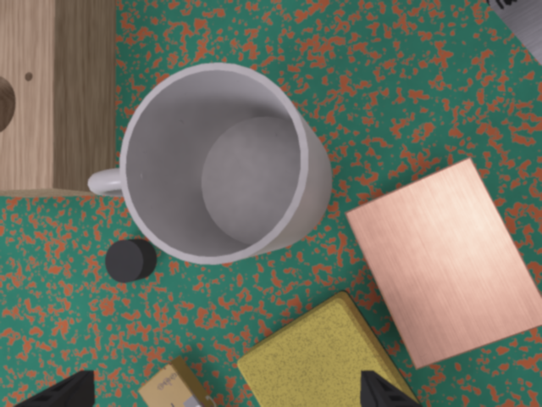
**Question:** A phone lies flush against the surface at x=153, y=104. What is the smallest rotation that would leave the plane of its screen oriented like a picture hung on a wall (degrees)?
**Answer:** 1°

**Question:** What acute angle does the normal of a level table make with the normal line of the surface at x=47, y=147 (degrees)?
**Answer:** 0°

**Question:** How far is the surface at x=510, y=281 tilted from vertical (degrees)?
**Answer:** 90°

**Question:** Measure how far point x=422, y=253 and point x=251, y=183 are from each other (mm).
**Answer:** 104 mm

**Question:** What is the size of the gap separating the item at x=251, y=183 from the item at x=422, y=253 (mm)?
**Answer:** 13 mm

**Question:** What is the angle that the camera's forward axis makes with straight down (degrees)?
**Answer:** 15°

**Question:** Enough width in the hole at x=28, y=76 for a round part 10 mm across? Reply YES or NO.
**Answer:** NO

